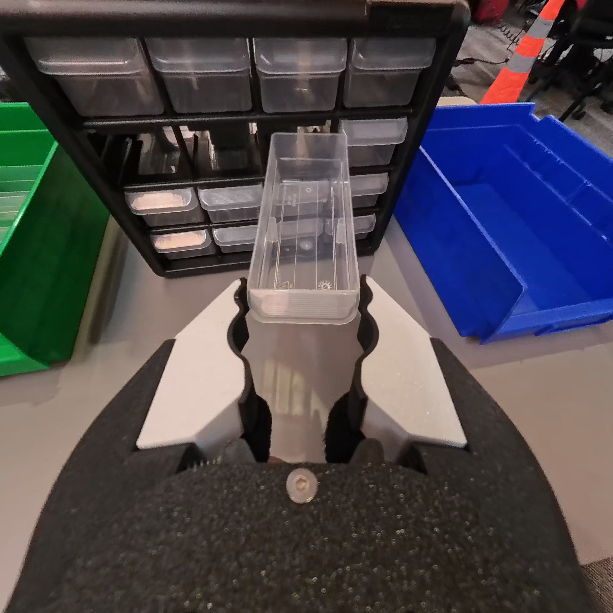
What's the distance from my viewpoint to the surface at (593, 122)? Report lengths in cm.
195.3 centimeters

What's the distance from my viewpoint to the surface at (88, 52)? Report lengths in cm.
13.9 centimeters

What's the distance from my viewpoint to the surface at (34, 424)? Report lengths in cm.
21.8 centimeters

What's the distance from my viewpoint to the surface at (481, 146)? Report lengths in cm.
38.5 centimeters

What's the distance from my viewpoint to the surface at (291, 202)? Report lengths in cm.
18.9 centimeters

